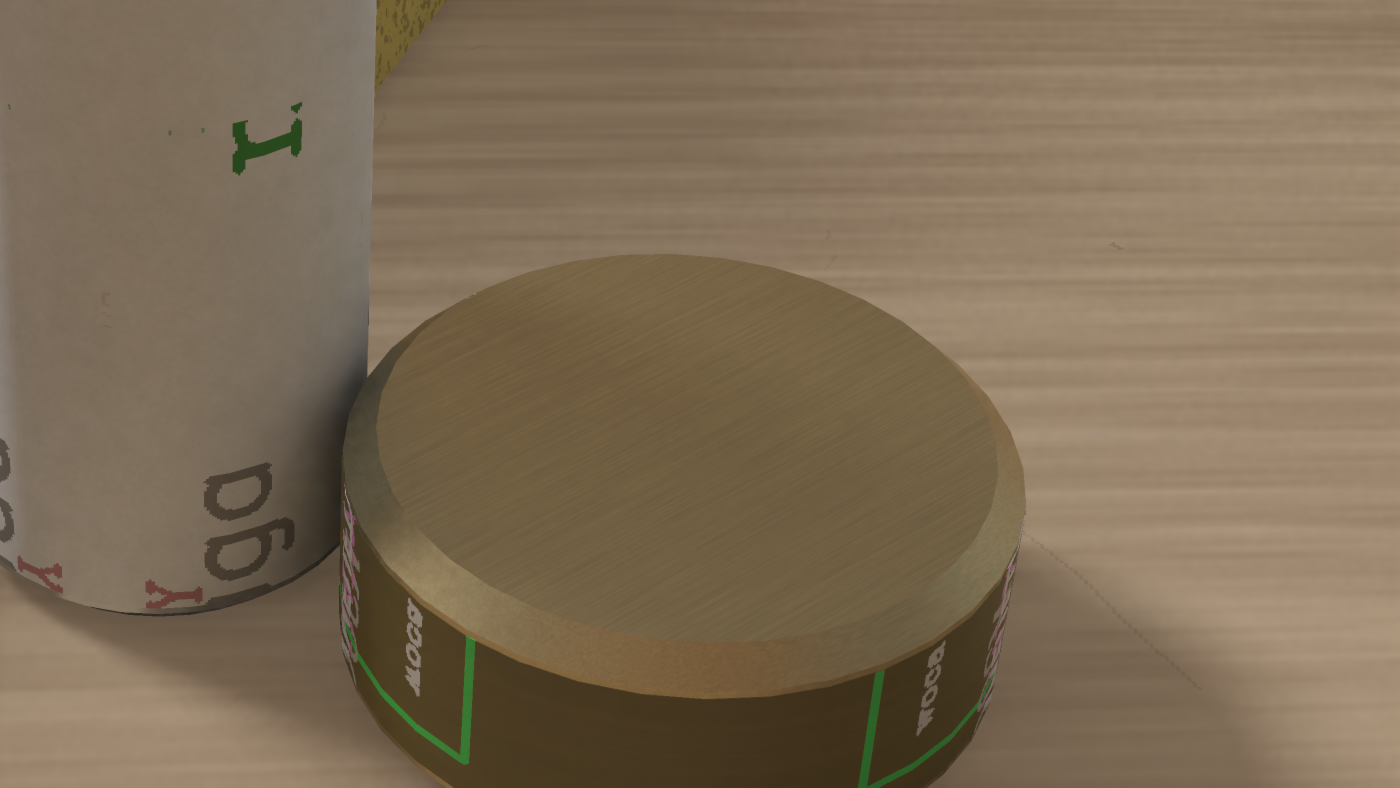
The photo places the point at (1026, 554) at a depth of 45.2 centimetres.
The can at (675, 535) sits 39.5 centimetres from the camera.
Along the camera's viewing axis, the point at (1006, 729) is 42.4 centimetres out.
